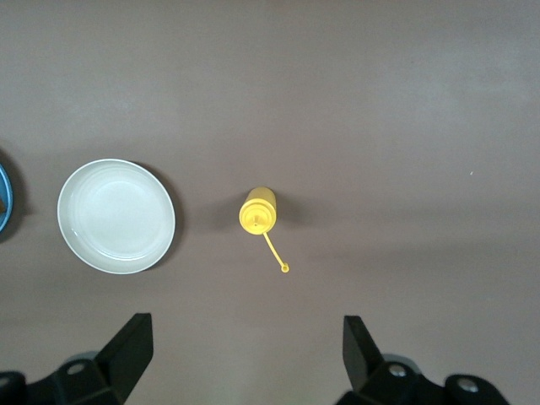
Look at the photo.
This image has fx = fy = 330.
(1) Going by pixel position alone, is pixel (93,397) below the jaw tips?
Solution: Yes
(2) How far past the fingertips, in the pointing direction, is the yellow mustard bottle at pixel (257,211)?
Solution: Approx. 249mm
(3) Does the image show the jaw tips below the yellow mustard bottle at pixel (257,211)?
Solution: Yes
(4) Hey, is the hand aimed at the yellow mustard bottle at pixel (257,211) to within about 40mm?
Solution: Yes
